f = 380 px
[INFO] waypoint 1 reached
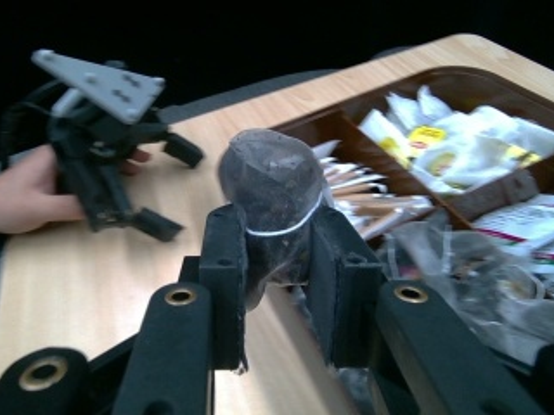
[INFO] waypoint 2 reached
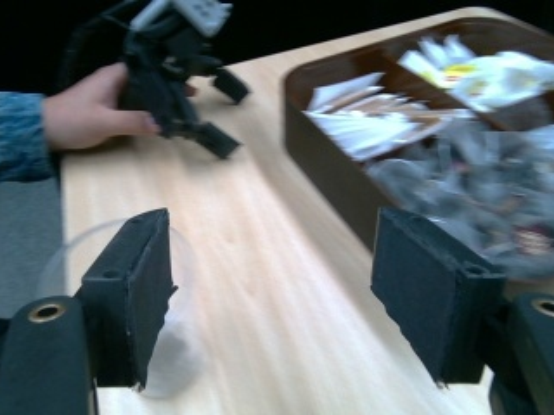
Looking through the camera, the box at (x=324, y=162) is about 29.4 cm away.
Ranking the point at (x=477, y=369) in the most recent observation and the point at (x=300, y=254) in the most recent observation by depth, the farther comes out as the point at (x=300, y=254) in the most recent observation.
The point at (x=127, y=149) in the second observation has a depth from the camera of 36.6 cm.
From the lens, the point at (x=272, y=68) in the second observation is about 46.8 cm away.
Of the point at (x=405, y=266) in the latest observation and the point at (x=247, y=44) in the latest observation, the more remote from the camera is the point at (x=247, y=44) in the latest observation.
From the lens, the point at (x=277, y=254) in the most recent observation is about 28.1 cm away.
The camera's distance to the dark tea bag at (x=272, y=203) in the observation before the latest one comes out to 9.5 cm.
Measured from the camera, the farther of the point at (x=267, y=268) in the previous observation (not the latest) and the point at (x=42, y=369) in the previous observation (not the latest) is the point at (x=267, y=268) in the previous observation (not the latest).
